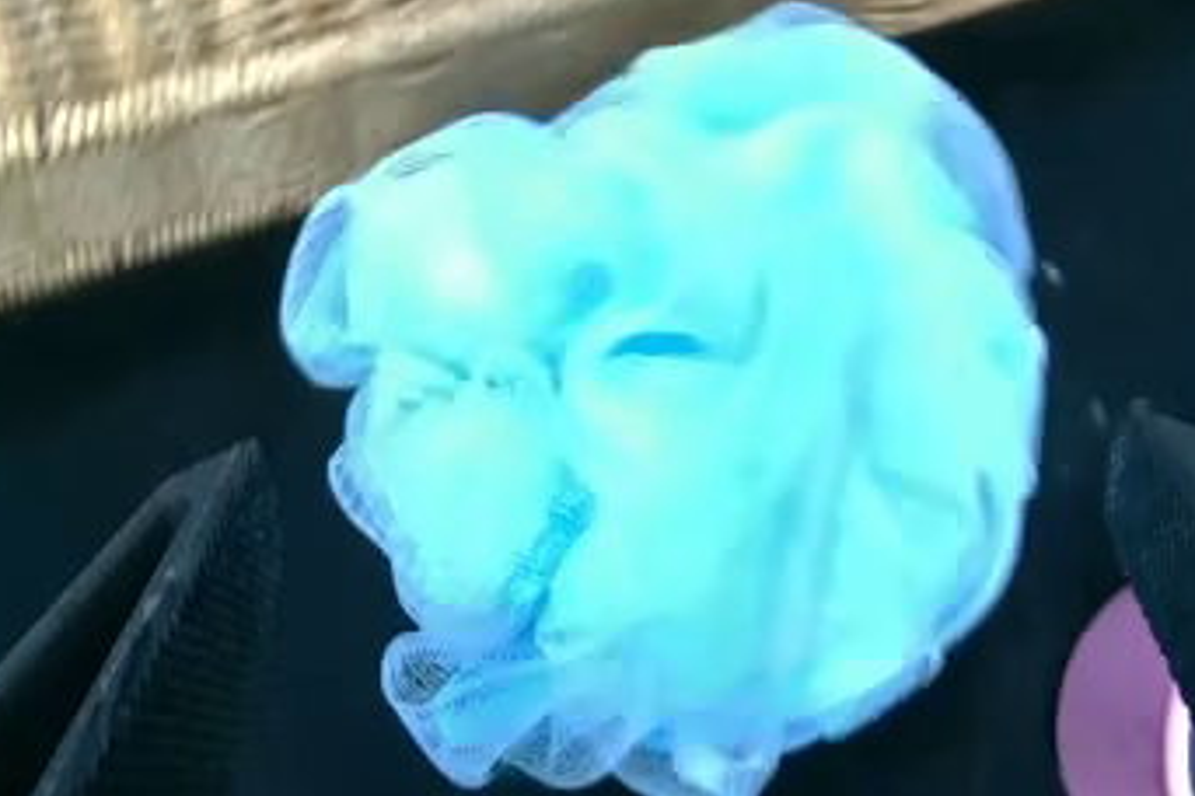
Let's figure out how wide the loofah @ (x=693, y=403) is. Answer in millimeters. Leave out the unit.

125

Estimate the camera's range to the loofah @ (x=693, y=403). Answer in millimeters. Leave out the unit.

170

